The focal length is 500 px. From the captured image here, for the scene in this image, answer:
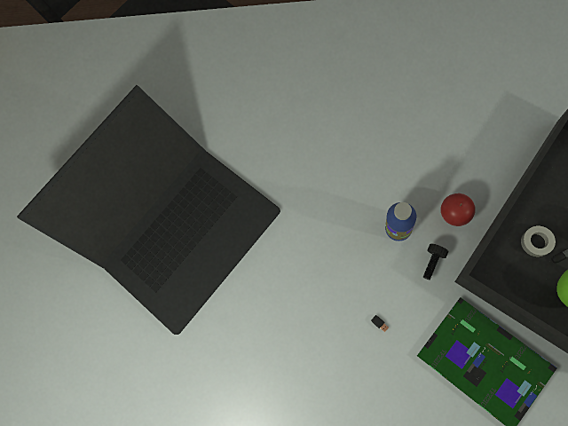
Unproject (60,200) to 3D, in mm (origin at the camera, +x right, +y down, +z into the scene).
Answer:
(-433, -25, 982)

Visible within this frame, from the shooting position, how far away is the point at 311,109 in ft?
3.663

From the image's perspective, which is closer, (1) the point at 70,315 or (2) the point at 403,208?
(2) the point at 403,208

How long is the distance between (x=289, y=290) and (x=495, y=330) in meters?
0.399

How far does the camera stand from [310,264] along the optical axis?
40.38 inches

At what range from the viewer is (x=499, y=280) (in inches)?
37.55

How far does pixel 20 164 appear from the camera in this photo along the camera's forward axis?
120.3cm

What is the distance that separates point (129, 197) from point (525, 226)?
807 mm

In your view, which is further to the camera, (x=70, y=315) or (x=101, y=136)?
(x=70, y=315)

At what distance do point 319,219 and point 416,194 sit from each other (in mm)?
206

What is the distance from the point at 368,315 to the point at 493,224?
29.2 centimetres

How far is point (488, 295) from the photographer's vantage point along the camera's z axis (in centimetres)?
89.8

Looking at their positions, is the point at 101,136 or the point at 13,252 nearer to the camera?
the point at 101,136

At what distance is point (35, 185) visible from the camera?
118.1 cm

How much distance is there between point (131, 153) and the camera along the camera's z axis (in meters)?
1.027

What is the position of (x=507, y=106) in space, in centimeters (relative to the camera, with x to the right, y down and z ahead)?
(47.1, -22.6, 104.5)

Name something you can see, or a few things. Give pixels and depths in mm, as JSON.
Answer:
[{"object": "laptop", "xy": [152, 210], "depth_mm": 1101}, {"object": "book", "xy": [486, 363], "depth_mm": 912}]

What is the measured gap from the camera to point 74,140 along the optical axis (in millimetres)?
1196
